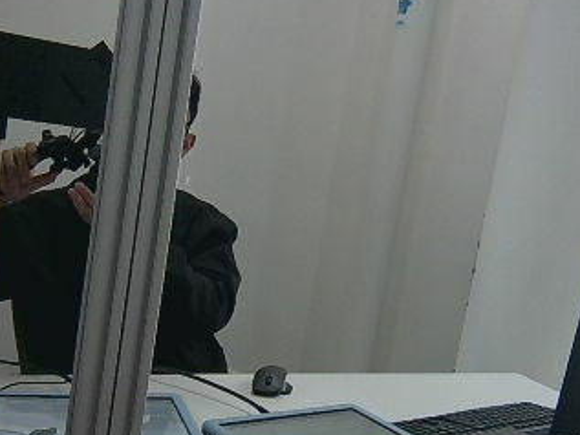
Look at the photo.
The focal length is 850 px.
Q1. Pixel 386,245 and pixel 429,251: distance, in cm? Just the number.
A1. 18.8

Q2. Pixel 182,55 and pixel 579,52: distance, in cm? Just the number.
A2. 219.3

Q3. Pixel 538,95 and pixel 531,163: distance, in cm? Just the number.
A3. 20.4

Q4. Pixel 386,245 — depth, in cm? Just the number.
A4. 285.2

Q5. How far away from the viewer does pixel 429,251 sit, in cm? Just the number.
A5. 270.7

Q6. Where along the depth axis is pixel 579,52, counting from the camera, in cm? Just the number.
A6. 263.7

